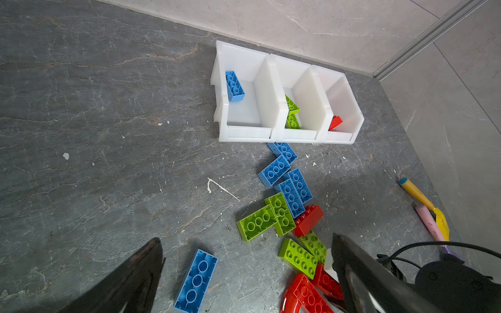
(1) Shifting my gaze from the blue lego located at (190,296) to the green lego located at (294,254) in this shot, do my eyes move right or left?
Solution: right
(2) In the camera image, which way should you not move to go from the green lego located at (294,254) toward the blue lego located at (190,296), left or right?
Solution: right
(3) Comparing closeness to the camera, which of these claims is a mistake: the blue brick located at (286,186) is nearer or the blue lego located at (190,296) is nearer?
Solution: the blue brick is nearer
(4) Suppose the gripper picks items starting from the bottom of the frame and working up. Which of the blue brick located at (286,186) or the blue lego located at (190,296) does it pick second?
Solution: the blue brick
